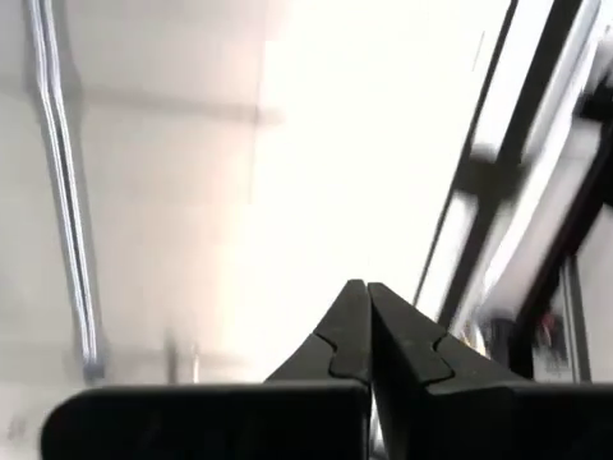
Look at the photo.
Of the spot at column 443, row 38 and the spot at column 101, row 203, the more distant from the viewpoint is the spot at column 101, row 203.
From where the picture was taken, the spot at column 350, row 67 is about 1.57 m away.
The camera is separated from the spot at column 377, row 211 by 1.80 m.
Out of the spot at column 7, row 375 and the spot at column 250, row 229, the one further from the camera is the spot at column 7, row 375.
The depth at the spot at column 74, row 115 is 1.73 m.
The spot at column 7, row 375 and the spot at column 250, row 229 are 1.65 m apart.
